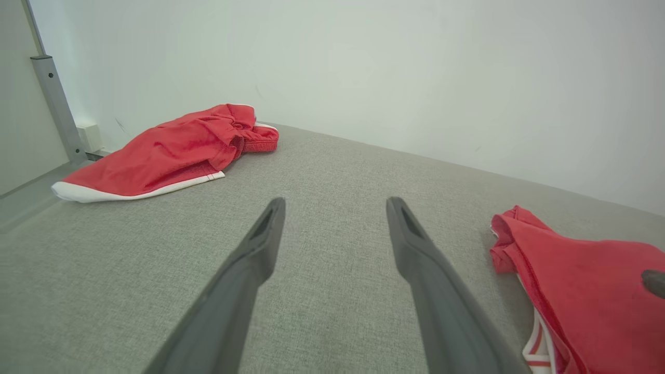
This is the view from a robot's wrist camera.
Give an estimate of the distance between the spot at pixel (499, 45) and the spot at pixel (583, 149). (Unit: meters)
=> approx 0.339 meters
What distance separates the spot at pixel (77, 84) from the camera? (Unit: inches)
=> 28.1 inches, roughly.
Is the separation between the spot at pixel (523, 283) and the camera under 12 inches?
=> yes
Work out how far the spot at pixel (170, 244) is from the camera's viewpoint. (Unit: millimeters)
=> It's roughly 229 millimeters from the lens.
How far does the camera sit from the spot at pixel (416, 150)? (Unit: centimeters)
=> 66.1 centimeters or so.
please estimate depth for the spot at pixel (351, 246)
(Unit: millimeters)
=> Somewhere near 252 millimeters.
